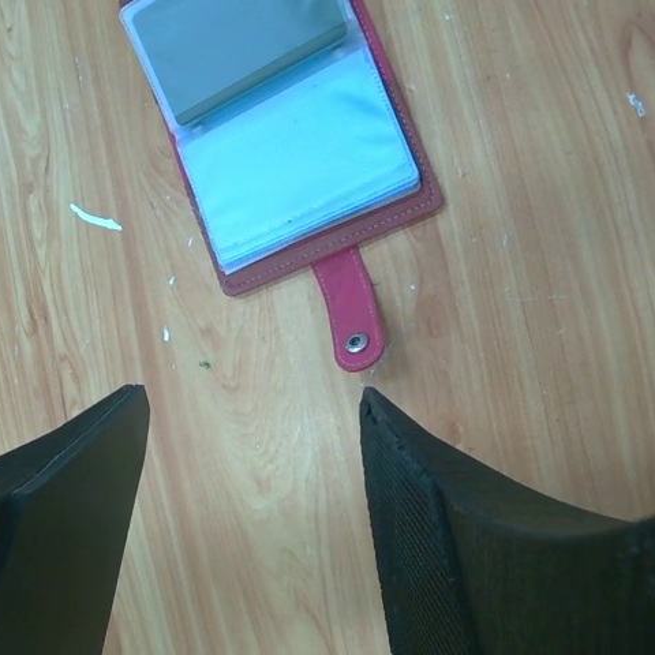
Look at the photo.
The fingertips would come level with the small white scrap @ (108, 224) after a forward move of 149 mm.
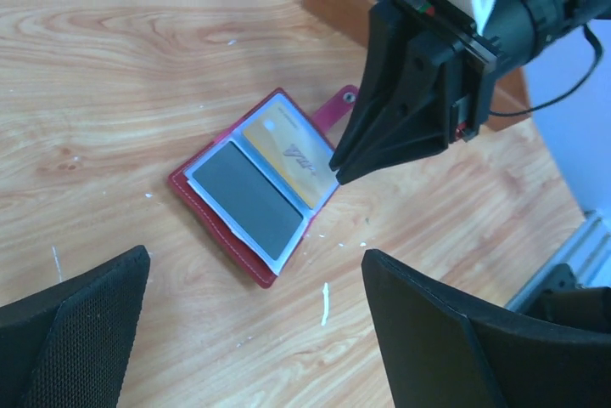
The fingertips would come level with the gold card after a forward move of 154 mm.
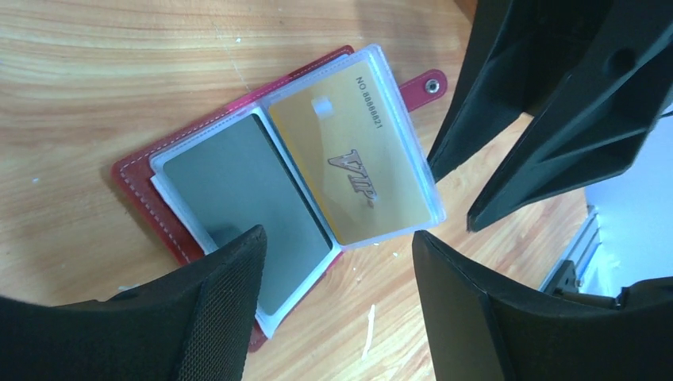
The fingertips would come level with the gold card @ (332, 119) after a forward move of 47 mm.
